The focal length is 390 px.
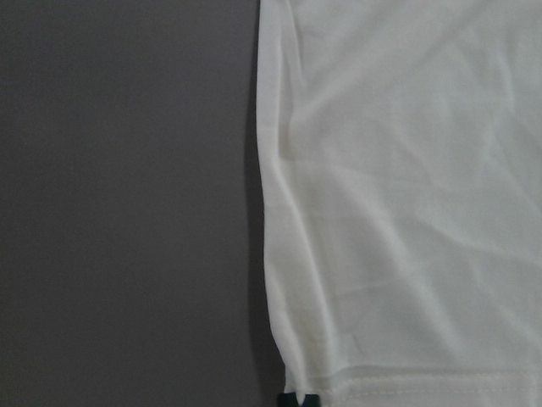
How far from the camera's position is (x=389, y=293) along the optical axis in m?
0.17

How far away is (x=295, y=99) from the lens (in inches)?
6.67

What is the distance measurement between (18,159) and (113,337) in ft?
0.27

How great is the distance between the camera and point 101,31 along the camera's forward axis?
0.16m

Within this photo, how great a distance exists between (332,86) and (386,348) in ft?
0.38

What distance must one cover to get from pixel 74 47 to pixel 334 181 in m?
0.12

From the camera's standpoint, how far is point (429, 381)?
17.2 cm

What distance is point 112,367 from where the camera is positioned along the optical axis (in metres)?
0.16

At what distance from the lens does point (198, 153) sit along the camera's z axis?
16.6cm

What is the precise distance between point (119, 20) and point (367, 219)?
0.13 meters

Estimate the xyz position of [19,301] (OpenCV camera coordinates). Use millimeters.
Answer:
(-102, 39, 160)

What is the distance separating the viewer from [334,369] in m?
0.17

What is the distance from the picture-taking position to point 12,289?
16.0cm

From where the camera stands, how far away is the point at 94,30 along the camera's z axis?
0.16 meters

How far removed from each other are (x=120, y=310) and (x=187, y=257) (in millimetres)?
35

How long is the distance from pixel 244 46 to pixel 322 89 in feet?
0.12

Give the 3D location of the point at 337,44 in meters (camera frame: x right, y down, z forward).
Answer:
(0.029, -0.070, 0.171)

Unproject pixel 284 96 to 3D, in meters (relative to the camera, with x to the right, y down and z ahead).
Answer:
(0.005, -0.047, 0.169)
